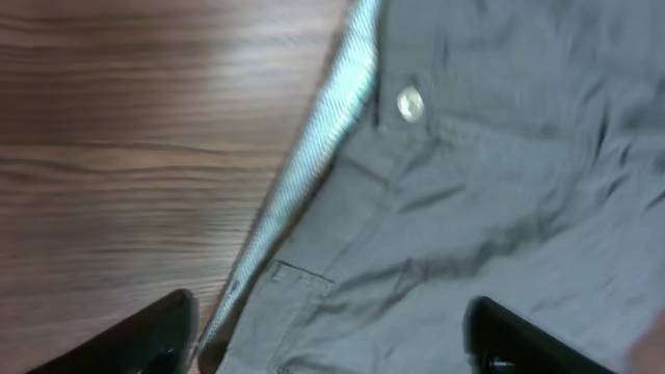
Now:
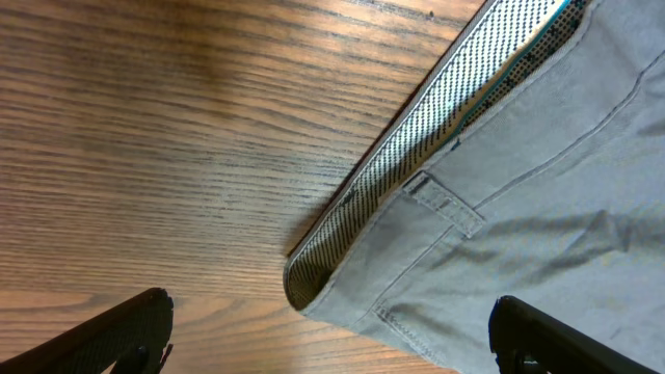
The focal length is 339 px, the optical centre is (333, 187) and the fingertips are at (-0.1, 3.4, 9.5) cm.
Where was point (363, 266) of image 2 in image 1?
[252, 335]
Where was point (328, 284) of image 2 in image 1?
[227, 354]
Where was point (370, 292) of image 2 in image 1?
[263, 354]
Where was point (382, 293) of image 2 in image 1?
[275, 352]
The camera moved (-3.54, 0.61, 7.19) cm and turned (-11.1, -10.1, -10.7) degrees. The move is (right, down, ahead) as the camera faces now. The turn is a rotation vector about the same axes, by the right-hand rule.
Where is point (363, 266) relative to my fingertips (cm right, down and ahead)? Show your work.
Same point in image 1: (252, 335)
Lens distortion: small
Corrected for the turn = (252, 335) rotated by (11.1, 10.1, 10.7) degrees = (298, 249)
Parallax in x = 298 - 363 = -65 px
Pixels from centre = 298 - 333 = -35 px
Depth = (focal length * move right - pixels from centre * move ahead) / parallax = (339 * (-3.54) - (-35) * 7.19) / (-65) = (-1200.06 - (-251.65)) / (-65) = -948.41 / (-65) = 14.6 cm
Right of the camera = (x - centre x) * depth / focal length = (363 - 333) * 14.6 / 339 = 1.3 cm
Down from the camera = (y - centre y) * depth / focal length = (266 - 187) * 14.6 / 339 = 3.4 cm
From the fingertips = (right, down, depth) - fingertips = (1.3, 3.4, 14.6) - (-0.1, 3.4, 9.5) = (1.4, 0.0, 5.1) cm
Between the fingers? no
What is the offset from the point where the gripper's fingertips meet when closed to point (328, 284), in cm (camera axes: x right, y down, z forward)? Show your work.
Same point in image 1: (227, 354)
Lens distortion: small
Corrected for the turn = (227, 354) rotated by (11.1, 10.1, 10.7) degrees = (274, 259)
Parallax in x = 274 - 328 = -54 px
Pixels from centre = 274 - 333 = -59 px
Depth = (focal length * move right - pixels from centre * move ahead) / parallax = (339 * (-3.54) - (-59) * 7.19) / (-54) = (-1200.06 - (-424.21)) / (-54) = -775.85 / (-54) = 14.4 cm
Right of the camera = (x - centre x) * depth / focal length = (328 - 333) * 14.4 / 339 = -0.2 cm
Down from the camera = (y - centre y) * depth / focal length = (284 - 187) * 14.4 / 339 = 4.1 cm
From the fingertips = (right, down, depth) - fingertips = (-0.2, 4.1, 14.4) - (-0.1, 3.4, 9.5) = (-0.1, 0.7, 4.9) cm
Between the fingers? no
